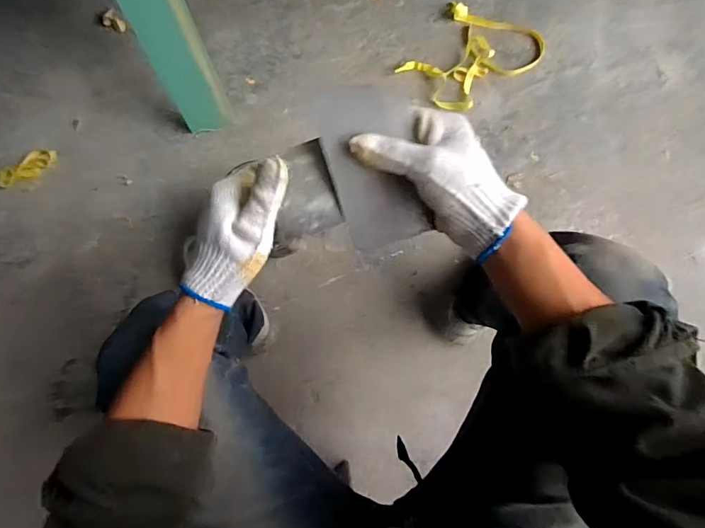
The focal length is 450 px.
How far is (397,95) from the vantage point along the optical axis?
0.95 metres

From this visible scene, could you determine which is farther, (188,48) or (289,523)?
(188,48)

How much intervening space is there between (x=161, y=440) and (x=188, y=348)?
0.232ft

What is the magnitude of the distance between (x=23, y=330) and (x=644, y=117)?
1.40 m

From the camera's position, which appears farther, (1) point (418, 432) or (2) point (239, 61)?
(2) point (239, 61)

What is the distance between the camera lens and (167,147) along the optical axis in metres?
0.98

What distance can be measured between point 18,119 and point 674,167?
1489 millimetres

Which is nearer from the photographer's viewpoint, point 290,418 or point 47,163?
point 290,418

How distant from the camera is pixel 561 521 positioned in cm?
43.6

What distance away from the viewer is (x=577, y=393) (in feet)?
1.08

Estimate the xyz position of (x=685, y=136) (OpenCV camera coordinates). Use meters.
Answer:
(0.662, -0.253, 0.914)

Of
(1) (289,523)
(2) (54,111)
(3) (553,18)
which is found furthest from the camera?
(2) (54,111)

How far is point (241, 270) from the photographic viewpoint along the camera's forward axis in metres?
0.36

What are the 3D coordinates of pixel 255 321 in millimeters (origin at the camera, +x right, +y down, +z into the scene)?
(-160, 95, 727)

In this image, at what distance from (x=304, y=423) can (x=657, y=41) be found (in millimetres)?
1056

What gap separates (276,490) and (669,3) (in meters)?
1.18

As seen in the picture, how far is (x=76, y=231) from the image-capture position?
0.93 metres

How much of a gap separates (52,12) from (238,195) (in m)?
1.00

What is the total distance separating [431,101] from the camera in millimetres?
957

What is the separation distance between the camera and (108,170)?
0.94m

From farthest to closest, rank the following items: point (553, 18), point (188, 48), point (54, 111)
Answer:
point (54, 111), point (553, 18), point (188, 48)

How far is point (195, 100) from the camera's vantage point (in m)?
0.90

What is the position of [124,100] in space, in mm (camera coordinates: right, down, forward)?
(-528, -377, 1008)
